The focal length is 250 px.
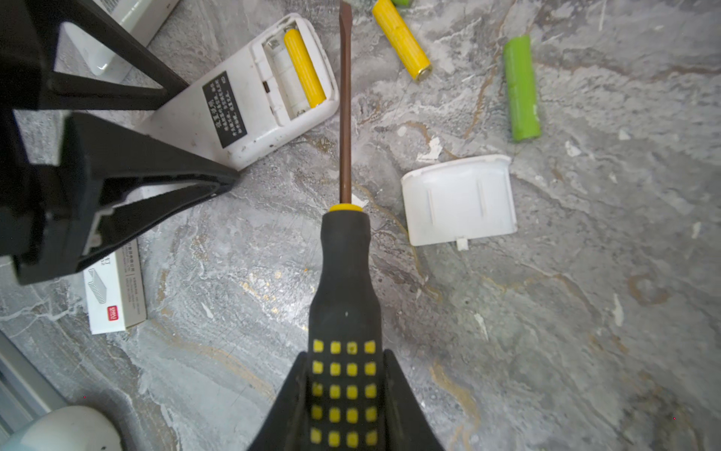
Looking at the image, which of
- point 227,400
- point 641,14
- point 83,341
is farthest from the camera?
point 83,341

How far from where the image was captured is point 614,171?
11.0 cm

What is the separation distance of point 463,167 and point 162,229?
0.188m

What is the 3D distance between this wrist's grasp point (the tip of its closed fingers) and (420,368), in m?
0.057

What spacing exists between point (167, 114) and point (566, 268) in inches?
8.65

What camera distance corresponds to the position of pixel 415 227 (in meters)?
0.128

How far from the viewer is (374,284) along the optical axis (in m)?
0.135

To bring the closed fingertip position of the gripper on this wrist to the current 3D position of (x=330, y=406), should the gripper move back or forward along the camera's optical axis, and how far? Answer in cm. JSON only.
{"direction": "back", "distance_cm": 2.8}

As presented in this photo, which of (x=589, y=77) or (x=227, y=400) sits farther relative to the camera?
(x=227, y=400)

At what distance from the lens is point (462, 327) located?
0.124 meters

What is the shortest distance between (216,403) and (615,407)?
20.6 cm

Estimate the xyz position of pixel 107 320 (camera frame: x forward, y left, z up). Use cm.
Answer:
(16.1, 15.0, -5.9)

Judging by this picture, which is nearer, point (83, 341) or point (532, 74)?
point (532, 74)

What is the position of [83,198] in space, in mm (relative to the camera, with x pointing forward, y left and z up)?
(78, 81, 7)

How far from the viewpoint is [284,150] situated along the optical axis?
149 millimetres

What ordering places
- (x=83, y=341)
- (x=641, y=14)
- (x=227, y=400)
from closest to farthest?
(x=641, y=14) → (x=227, y=400) → (x=83, y=341)

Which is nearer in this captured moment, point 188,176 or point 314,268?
point 188,176

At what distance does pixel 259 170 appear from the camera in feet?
0.502

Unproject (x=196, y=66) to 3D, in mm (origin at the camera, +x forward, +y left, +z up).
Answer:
(166, 96, 95)

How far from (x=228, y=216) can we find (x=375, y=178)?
93 millimetres

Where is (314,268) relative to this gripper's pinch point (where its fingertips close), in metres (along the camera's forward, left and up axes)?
(0.049, 0.015, 0.025)

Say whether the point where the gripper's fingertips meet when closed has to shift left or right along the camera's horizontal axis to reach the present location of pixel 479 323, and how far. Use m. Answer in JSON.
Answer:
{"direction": "right", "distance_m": 0.068}

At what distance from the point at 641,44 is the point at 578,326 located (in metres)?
0.117

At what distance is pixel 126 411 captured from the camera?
0.579ft

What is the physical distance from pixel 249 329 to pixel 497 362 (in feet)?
0.440

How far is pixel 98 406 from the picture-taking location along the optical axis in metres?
0.183

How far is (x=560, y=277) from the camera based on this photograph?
0.376 ft
